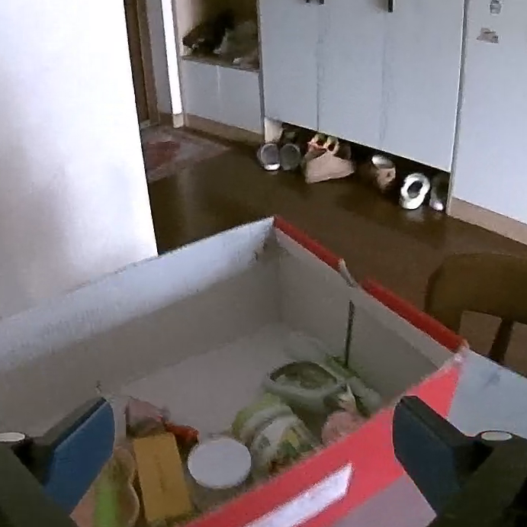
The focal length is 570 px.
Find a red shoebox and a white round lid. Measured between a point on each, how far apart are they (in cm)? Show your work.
Red shoebox: at (185, 331), depth ≈ 47.9 cm
White round lid: at (220, 461), depth ≈ 32.1 cm
Gap across the image ≈ 7.1 cm
Depth gap = 47.9 − 32.1 = 15.8 cm
Straight-line distance = √(gap across the image² + depth gap²) = √(7.1² + 15.8²) = 17.3 cm
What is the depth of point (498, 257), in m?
0.564
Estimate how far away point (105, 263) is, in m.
1.360
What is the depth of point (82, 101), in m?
1.148
